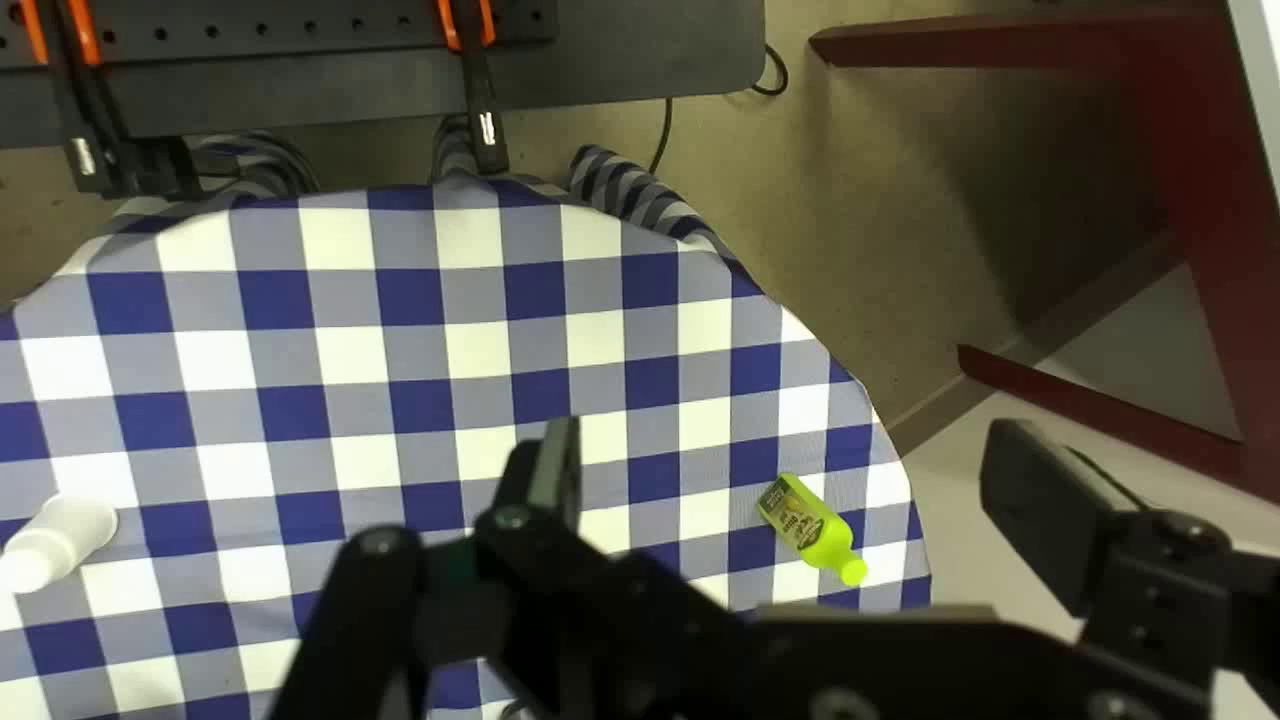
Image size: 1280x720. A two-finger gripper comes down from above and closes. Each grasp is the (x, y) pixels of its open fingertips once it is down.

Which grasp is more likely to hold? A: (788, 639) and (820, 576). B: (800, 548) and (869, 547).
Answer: B

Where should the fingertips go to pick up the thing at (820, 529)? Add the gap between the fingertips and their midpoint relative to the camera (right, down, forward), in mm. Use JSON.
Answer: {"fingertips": [[813, 578], [848, 513]], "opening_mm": 56, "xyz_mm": [140, 136, 540]}

